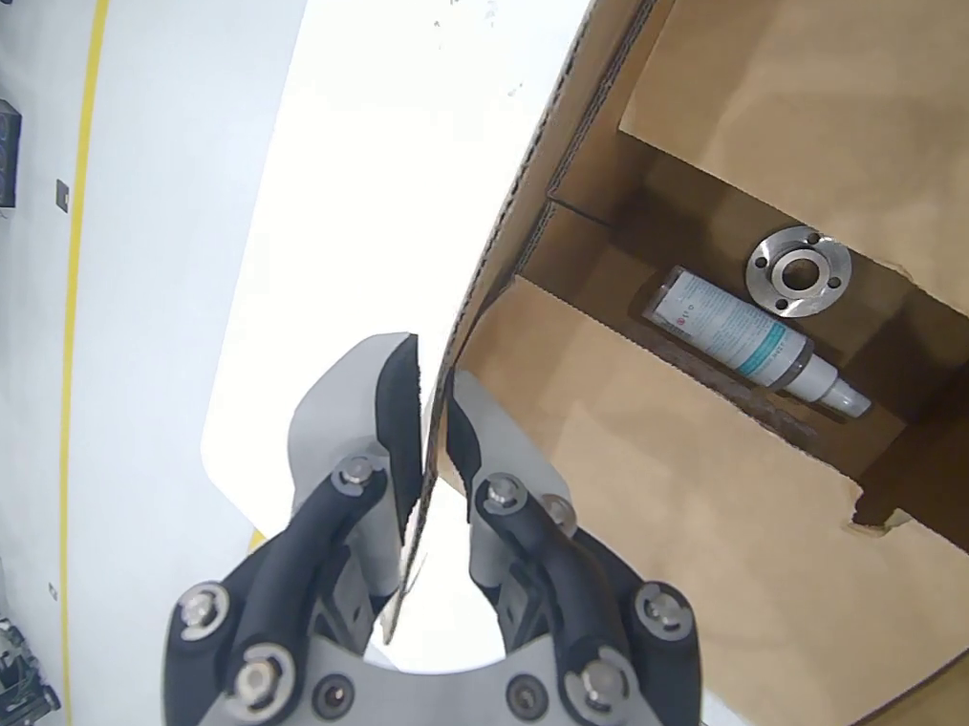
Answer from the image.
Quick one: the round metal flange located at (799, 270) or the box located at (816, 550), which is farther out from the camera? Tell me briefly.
It's the round metal flange.
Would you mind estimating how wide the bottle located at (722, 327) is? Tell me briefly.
Best guess: 3.9 centimeters.
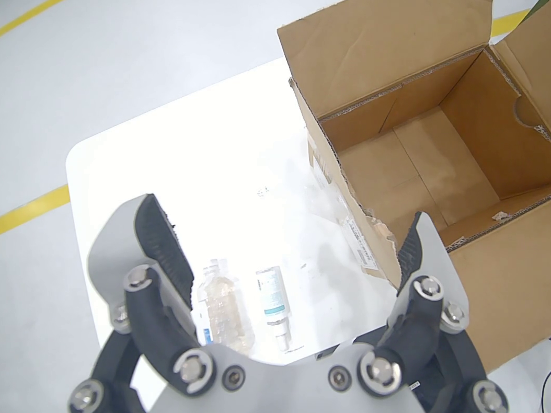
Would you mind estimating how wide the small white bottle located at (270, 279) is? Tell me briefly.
Best guess: 4.3 centimeters.
